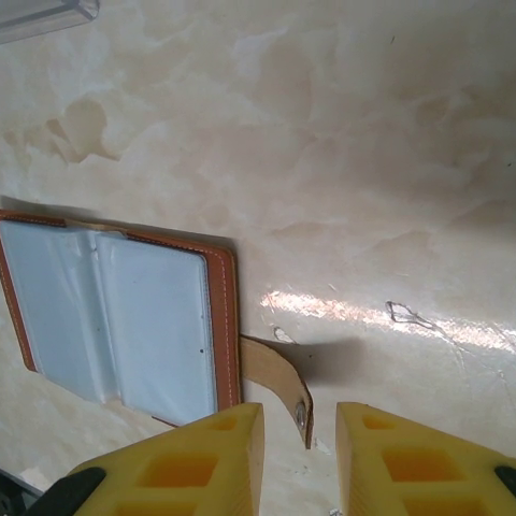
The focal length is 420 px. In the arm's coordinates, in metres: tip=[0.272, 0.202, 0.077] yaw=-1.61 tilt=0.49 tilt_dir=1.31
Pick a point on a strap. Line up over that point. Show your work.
Strap: pixel (266, 368)
Going straight down, the gripper lands at: (387, 304)
Error right in the picture: about -0.049 m
Error up in the picture: about -0.040 m
Picture right, in the arm's axes = (cos(yaw), sin(yaw)) = (cos(-1.61), sin(-1.61)) = (-0.039, -0.999)
Picture up, in the arm's axes = (-sin(yaw), cos(yaw)) = (0.999, -0.039)
Move = error right * picture right + error up * picture up = -0.049 * (-0.039, -0.999) + (-0.040) * (0.999, -0.039) = (-0.038, 0.051) m
Goal = tip + move = (0.272, 0.202) + (-0.038, 0.051) = (0.234, 0.253) m
Distance to move = sqrt((-0.038)^2 + 0.051^2) = 0.064 m
Lined up already (within 0.02 m)? 0.064 >= 0.02, so no
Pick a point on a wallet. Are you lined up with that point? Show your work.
Wallet: pixel (124, 312)
Going straight down, the gripper lands at: (387, 304)
Error right in the picture: about -0.122 m
Error up in the picture: about -0.026 m
Picture right, in the arm's axes = (cos(yaw), sin(yaw)) = (cos(-1.61), sin(-1.61)) = (-0.039, -0.999)
Picture up, in the arm's axes = (-sin(yaw), cos(yaw)) = (0.999, -0.039)
Move = error right * picture right + error up * picture up = -0.122 * (-0.039, -0.999) + (-0.026) * (0.999, -0.039) = (-0.021, 0.123) m
Goal = tip + move = (0.272, 0.202) + (-0.021, 0.123) = (0.251, 0.325) m
Distance to move = sqrt((-0.021)^2 + 0.123^2) = 0.125 m
Lined up (within 0.02 m)? 0.125 >= 0.02, so no
